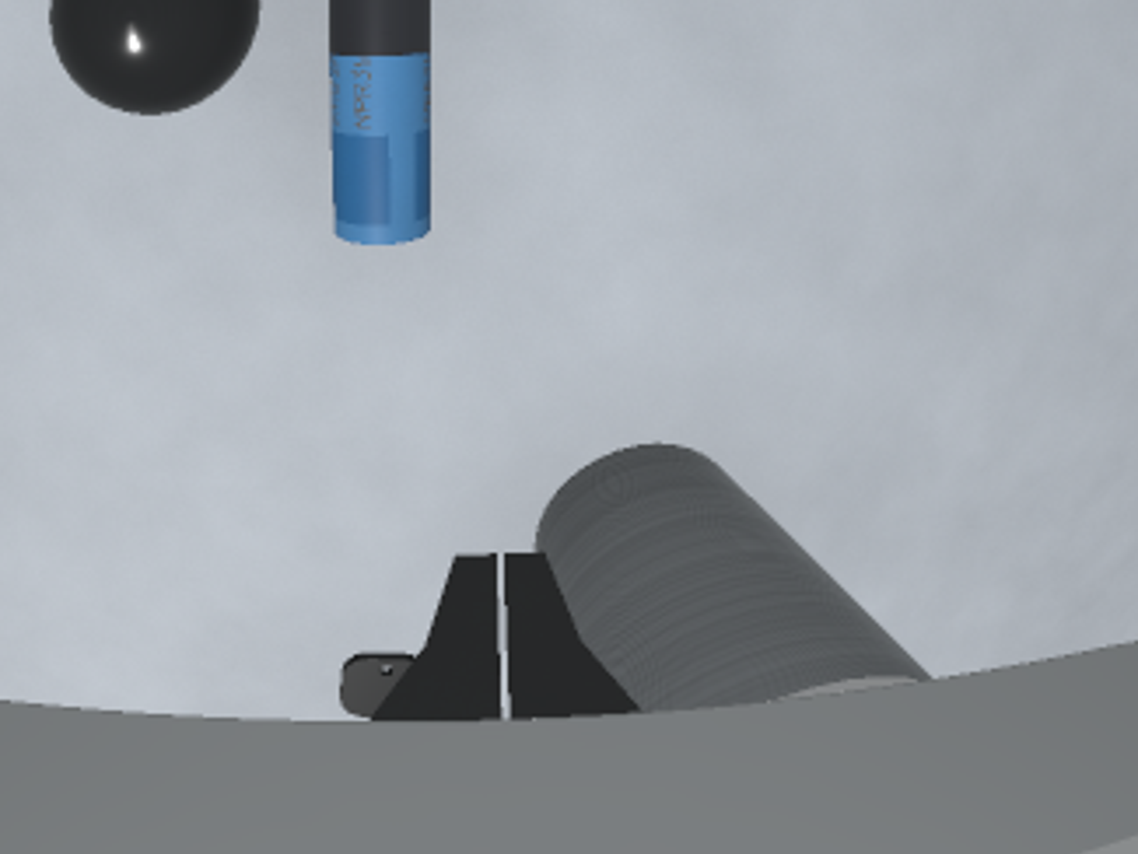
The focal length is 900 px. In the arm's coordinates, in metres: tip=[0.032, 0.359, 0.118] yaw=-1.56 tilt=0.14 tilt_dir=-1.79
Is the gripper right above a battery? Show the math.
Battery: at (379, 71)
Where the gripper would land: (434, 311)
Gap right in the image ≈ -0.010 m
Gap up in the image ≈ 0.061 m
Image right, in the arm's axes = (cos(yaw), sin(yaw)) = (cos(-1.56), sin(-1.56)) = (0.011, -1.000)
Image up, in the arm's axes = (-sin(yaw), cos(yaw)) = (1.000, 0.011)
Move = gap right × image right + gap up × image up = -0.010 × (0.011, -1.000) + 0.061 × (1.000, 0.011) = (0.061, 0.011) m
Target = tip + move = (0.032, 0.359) + (0.061, 0.011) = (0.093, 0.370) m
Distance to move = √(0.061² + 0.011²) = 0.062 m
Lined up (within 0.02 m)? 0.062 ≥ 0.02, so no
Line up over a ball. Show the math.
Ball: at (155, 8)
Where the gripper would land: (434, 311)
Gap right in the image ≈ -0.049 m
Gap up in the image ≈ 0.079 m
Image right, in the arm's axes = (cos(yaw), sin(yaw)) = (cos(-1.56), sin(-1.56)) = (0.011, -1.000)
Image up, in the arm's axes = (-sin(yaw), cos(yaw)) = (1.000, 0.011)
Move = gap right × image right + gap up × image up = -0.049 × (0.011, -1.000) + 0.079 × (1.000, 0.011) = (0.078, 0.050) m
Target = tip + move = (0.032, 0.359) + (0.078, 0.050) = (0.110, 0.409) m
Distance to move = √(0.078² + 0.050²) = 0.093 m
Already lined up (within 0.02 m)? 0.093 ≥ 0.02, so no
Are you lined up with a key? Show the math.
Key: at (369, 680)
Where the gripper would land: (434, 311)
Gap right in the image ≈ -0.028 m
Gap up in the image ≈ -0.117 m
Image right, in the arm's axes = (cos(yaw), sin(yaw)) = (cos(-1.56), sin(-1.56)) = (0.011, -1.000)
Image up, in the arm's axes = (-sin(yaw), cos(yaw)) = (1.000, 0.011)
Move = gap right × image right + gap up × image up = -0.028 × (0.011, -1.000) + (-0.117) × (1.000, 0.011) = (-0.117, 0.027) m
Target = tip + move = (0.032, 0.359) + (-0.117, 0.027) = (-0.085, 0.386) m
Distance to move = √((-0.117)² + 0.027²) = 0.120 m
Lined up (within 0.02 m)? 0.120 ≥ 0.02, so no
